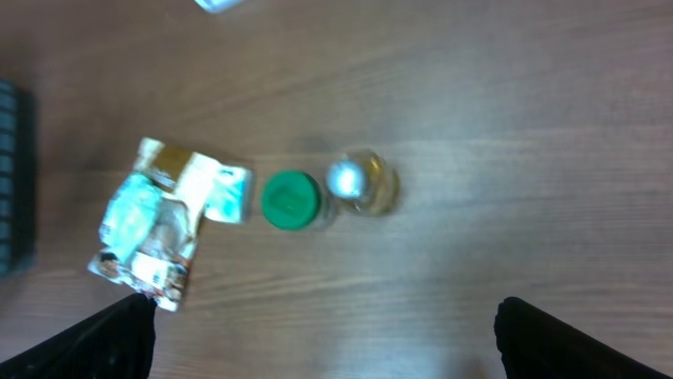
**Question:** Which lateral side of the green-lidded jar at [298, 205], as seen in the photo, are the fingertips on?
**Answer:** right

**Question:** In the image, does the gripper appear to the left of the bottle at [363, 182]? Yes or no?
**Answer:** Yes.

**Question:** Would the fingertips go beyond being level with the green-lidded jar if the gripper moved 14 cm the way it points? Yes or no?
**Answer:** No.

